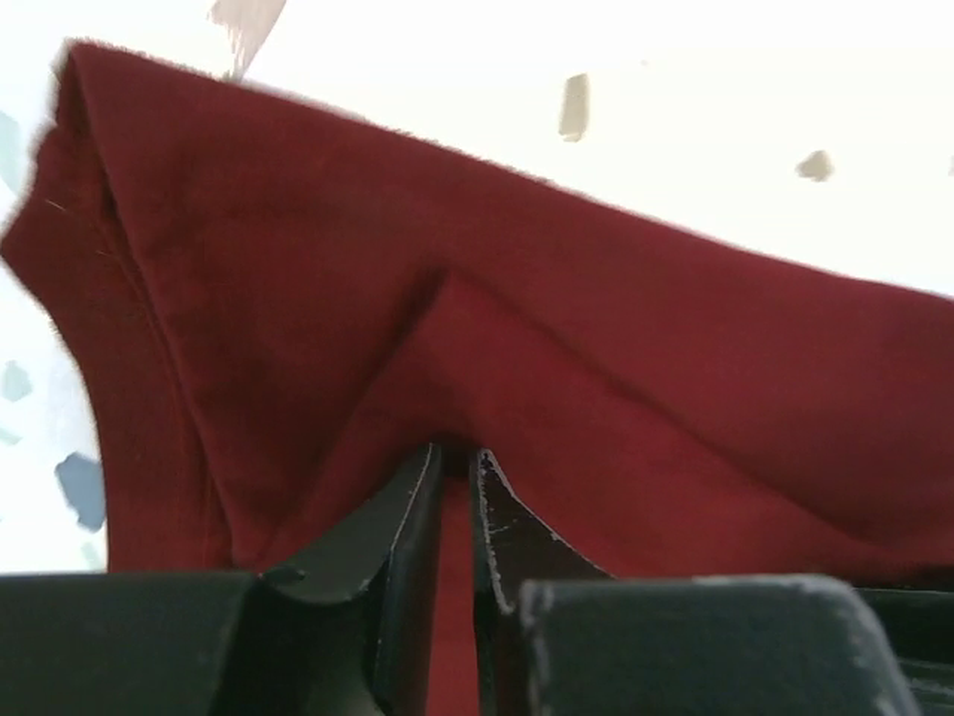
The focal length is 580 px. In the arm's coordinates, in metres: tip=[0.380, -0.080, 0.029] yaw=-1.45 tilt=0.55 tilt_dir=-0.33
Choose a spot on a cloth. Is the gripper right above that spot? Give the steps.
Cloth: pixel (292, 291)
Spot straight below the gripper: (452, 454)
Error right in the image ≈ -0.036 m
Error up in the image ≈ 0.045 m
Image right, in the arm's axes = (cos(yaw), sin(yaw)) = (cos(-1.45), sin(-1.45)) = (0.121, -0.993)
Image up, in the arm's axes = (-sin(yaw), cos(yaw)) = (0.993, 0.121)
Move = error right · image right + error up · image up = -0.036 · (0.121, -0.993) + 0.045 · (0.993, 0.121) = (0.040, 0.041) m
Goal = tip + move = (0.380, -0.080) + (0.040, 0.041) = (0.420, -0.039) m
Distance to move = √(0.040² + 0.041²) = 0.057 m
Lined up (within 0.02 m)? 0.057 ≥ 0.02, so no
